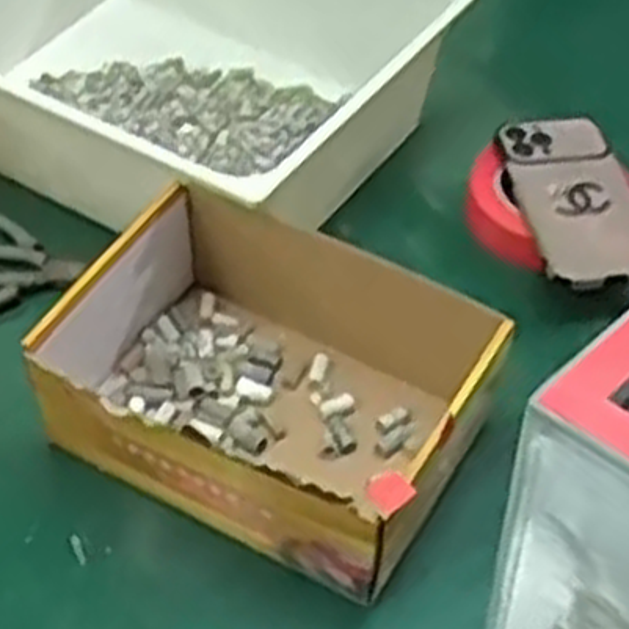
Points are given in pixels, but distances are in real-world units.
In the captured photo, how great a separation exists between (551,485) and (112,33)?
0.759m

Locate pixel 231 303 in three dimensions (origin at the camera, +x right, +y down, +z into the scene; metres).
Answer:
(-0.055, -0.007, 0.821)

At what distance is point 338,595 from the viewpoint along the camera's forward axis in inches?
26.87

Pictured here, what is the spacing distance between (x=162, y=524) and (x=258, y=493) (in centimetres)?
8.9

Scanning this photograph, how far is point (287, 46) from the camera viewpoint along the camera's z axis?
102.7 cm

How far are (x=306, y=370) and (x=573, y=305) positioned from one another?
0.180 metres

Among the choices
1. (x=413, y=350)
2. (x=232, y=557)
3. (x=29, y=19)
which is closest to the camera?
(x=232, y=557)

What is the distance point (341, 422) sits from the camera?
30.04 inches

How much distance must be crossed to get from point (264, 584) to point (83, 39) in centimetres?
55.8

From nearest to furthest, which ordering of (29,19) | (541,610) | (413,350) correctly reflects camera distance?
(541,610) → (413,350) → (29,19)

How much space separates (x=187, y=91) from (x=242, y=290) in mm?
216

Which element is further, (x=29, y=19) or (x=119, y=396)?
(x=29, y=19)

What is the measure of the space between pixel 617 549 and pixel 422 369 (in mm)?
399

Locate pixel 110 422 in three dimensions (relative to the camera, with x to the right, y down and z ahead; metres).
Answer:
(-0.112, 0.059, 0.675)

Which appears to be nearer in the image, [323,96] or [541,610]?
[541,610]

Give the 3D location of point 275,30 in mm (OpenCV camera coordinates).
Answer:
(-32, -230, 1023)

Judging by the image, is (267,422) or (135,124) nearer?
(267,422)

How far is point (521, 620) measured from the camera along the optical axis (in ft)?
1.487

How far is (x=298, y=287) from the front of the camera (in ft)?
2.590

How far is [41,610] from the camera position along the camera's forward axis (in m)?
0.692

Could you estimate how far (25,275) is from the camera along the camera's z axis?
83.4cm

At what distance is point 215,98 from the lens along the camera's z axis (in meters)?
0.955

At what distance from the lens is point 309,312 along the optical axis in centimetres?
80.3
